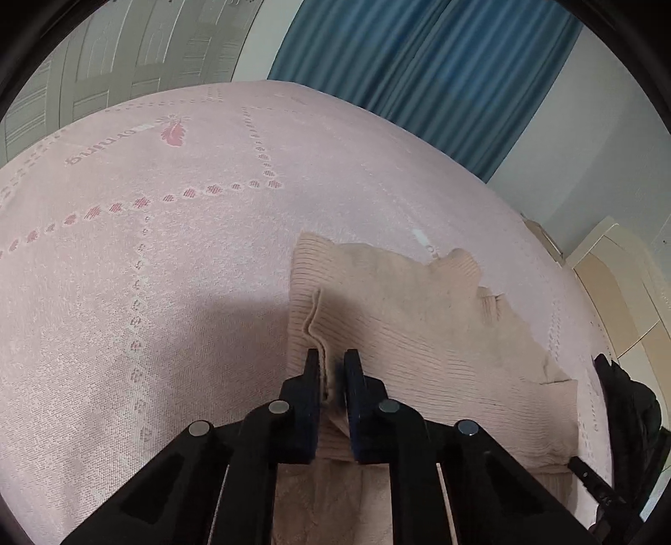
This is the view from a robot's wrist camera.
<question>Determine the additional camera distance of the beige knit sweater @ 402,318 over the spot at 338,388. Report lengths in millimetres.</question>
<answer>70 mm</answer>
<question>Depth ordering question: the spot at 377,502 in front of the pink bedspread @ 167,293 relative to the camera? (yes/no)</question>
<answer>Yes</answer>
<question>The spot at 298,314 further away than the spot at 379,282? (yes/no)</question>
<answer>No</answer>
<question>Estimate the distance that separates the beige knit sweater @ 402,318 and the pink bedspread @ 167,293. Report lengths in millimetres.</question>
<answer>163 mm</answer>
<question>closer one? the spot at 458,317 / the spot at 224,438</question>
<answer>The spot at 224,438</answer>
